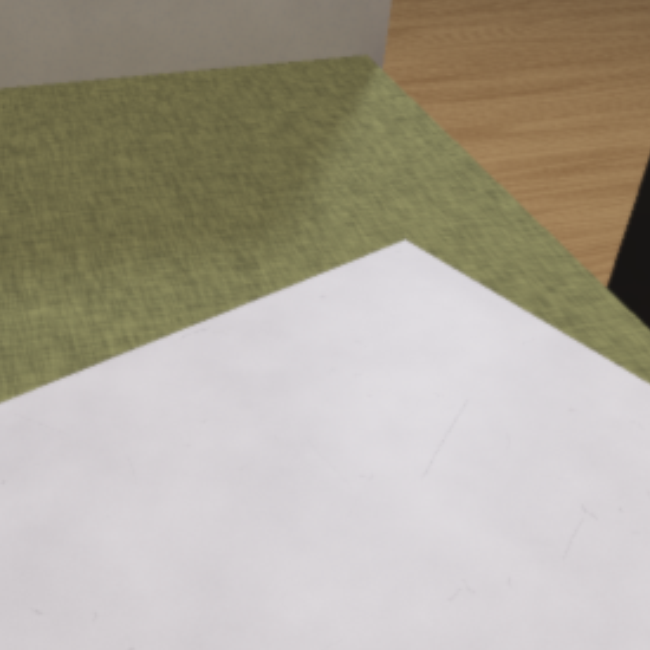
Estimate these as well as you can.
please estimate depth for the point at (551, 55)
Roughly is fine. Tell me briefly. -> Roughly 259cm.
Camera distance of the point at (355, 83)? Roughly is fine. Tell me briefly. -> Depth: 59cm.
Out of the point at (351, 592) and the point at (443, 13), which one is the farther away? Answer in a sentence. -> The point at (443, 13) is further.
